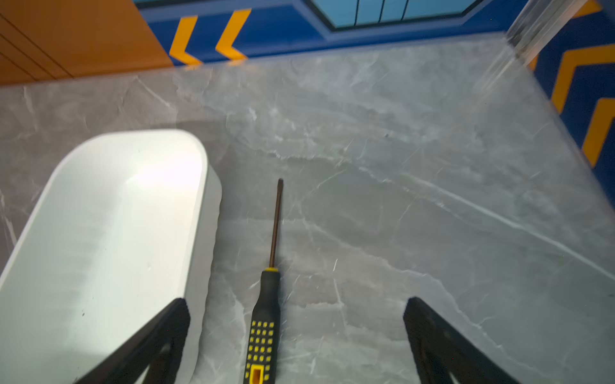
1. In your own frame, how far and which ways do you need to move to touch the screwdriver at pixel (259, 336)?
3.4 cm to the left; 10.1 cm down; 4.8 cm forward
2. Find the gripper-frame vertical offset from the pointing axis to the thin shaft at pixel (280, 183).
2.6 cm down
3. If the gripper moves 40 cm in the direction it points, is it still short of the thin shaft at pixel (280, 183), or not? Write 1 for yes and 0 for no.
0
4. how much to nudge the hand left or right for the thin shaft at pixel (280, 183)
2.3 cm to the left
